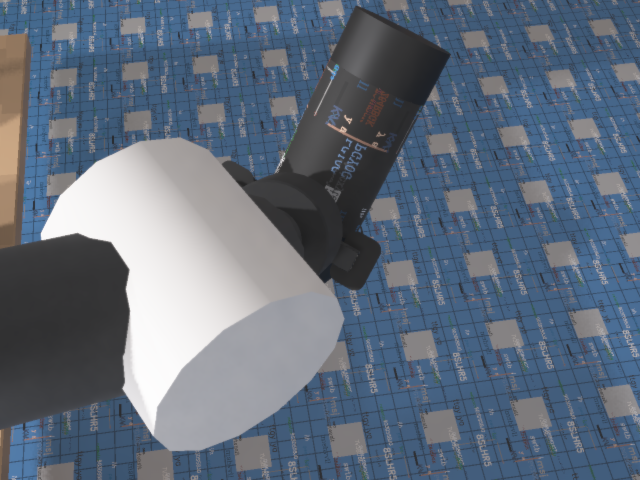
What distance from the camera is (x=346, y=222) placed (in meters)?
0.645

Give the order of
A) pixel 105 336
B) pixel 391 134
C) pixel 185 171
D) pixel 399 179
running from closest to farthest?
1. pixel 105 336
2. pixel 185 171
3. pixel 391 134
4. pixel 399 179

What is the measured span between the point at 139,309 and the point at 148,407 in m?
0.044

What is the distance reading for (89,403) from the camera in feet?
1.374

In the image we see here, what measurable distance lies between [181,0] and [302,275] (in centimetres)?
211.3

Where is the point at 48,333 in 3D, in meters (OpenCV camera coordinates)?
(-0.118, 0.041, 0.386)

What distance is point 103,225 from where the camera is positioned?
41.7 cm

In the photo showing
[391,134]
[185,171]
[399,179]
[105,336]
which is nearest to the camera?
[105,336]

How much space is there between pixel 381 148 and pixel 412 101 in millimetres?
39

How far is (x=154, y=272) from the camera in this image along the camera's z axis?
1.306ft

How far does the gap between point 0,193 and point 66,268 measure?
741 mm

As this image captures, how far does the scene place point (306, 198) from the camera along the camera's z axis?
1.863 ft

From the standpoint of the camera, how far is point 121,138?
2076mm

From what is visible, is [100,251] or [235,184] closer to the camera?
[100,251]

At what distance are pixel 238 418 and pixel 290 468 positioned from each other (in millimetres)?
1193

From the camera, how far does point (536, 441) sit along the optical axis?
1.634m

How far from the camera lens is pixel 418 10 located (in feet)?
7.803

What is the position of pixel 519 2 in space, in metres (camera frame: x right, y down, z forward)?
(0.540, -0.643, 2.407)

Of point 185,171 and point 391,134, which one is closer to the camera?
point 185,171

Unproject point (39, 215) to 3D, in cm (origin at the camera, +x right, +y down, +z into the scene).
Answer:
(-61.0, -5.3, 193.3)

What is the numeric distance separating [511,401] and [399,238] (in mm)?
430

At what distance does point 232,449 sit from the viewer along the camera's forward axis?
161.4 cm

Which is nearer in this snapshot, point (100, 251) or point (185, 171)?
point (100, 251)
